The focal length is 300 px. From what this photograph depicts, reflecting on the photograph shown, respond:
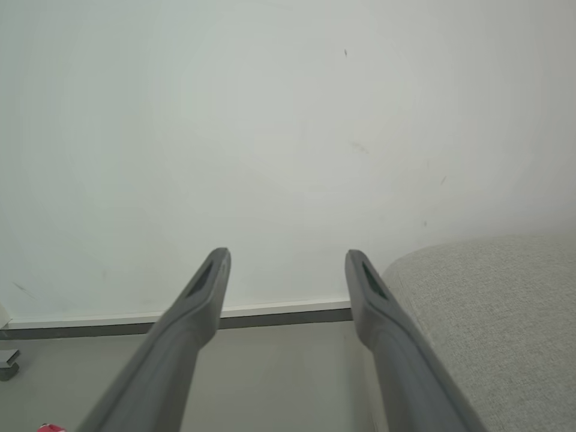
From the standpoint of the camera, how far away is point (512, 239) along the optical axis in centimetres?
35.8

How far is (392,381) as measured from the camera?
2.60 inches

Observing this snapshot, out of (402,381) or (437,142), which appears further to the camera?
(437,142)

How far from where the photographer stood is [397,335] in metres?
0.07

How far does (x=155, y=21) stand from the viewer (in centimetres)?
50.2

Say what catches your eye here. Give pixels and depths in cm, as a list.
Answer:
- seat [539, 324]: 23.3 cm

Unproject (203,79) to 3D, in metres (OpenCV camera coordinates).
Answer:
(-0.150, -0.239, 0.534)

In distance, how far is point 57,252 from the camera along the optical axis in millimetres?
705

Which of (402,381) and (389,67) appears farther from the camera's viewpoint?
(389,67)

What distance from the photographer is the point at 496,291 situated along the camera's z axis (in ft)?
0.92

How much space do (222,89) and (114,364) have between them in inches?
26.80

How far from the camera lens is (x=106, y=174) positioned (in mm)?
616

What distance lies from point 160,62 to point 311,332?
0.65m

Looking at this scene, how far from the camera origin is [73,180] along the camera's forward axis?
0.63 metres

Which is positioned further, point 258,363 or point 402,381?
point 258,363

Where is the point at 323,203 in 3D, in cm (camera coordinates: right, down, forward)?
(7.1, -2.6, 61.7)

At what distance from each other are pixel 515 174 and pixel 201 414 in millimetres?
787

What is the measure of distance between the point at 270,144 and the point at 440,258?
362 millimetres
